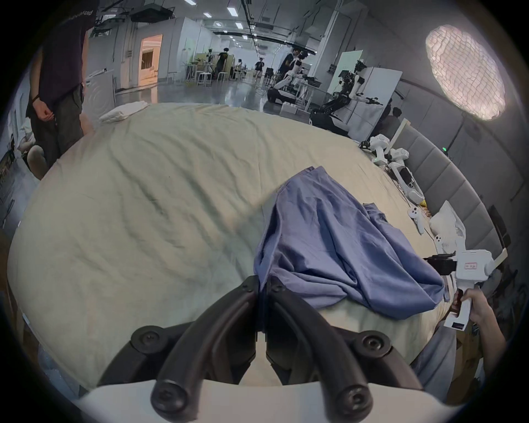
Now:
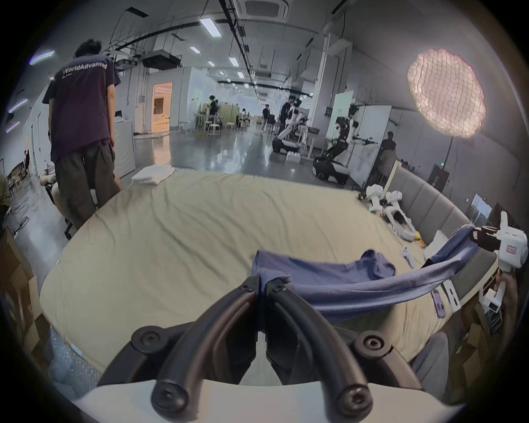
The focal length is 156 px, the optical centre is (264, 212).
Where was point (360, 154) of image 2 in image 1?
[362, 114]
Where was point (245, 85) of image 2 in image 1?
[244, 37]
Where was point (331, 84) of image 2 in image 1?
[339, 43]
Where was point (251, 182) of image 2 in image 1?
[233, 111]
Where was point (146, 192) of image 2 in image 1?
[110, 128]
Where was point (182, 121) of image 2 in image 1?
[171, 71]
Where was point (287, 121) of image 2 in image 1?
[287, 72]
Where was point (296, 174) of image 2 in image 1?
hidden
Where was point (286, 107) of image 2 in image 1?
[287, 59]
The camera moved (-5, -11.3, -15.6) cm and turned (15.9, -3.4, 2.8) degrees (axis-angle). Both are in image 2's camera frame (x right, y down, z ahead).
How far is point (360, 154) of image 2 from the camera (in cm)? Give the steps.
In image 1: (362, 114)
Lens distortion: too large to triangulate
Depth by eye ≈ 277.2 cm
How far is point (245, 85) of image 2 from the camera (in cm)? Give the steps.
In image 1: (244, 37)
Lens distortion: too large to triangulate
Depth by eye ≈ 530.3 cm
